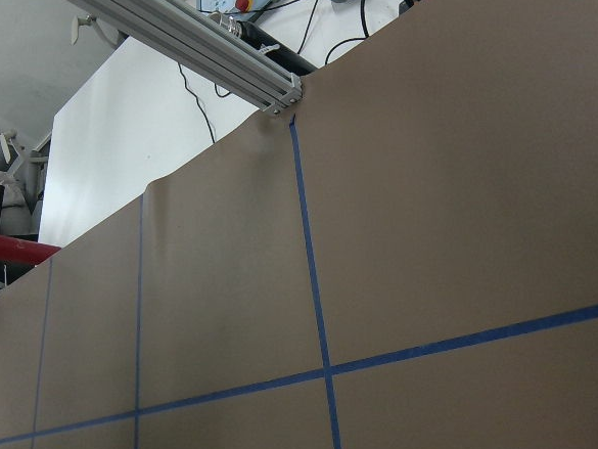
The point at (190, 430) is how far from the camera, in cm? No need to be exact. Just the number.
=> 67
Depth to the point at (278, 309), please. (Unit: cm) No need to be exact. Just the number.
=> 61
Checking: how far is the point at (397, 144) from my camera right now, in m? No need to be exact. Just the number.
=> 0.54
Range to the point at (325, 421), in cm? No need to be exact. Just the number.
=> 52
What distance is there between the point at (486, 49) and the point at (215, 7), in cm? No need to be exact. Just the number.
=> 75
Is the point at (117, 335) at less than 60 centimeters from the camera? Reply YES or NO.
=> NO
